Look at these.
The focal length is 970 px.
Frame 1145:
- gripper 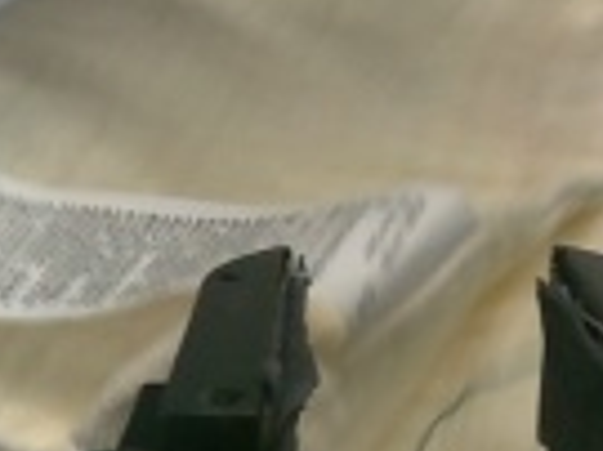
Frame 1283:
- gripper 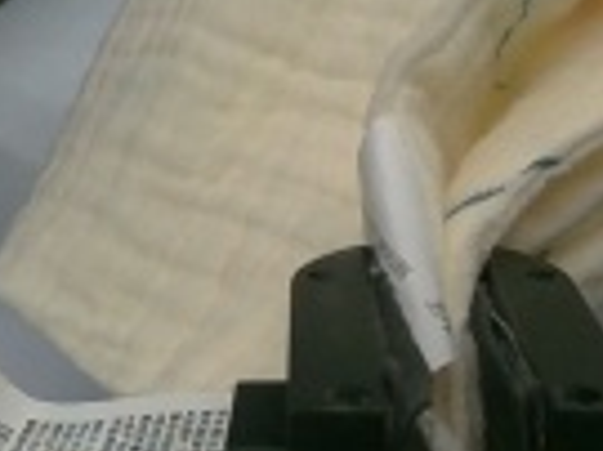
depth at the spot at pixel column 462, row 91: 4 inches
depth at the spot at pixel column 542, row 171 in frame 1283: 4 inches
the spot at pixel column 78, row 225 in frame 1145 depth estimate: 6 inches
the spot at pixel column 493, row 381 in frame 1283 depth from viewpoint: 3 inches
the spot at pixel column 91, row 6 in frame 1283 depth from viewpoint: 14 inches
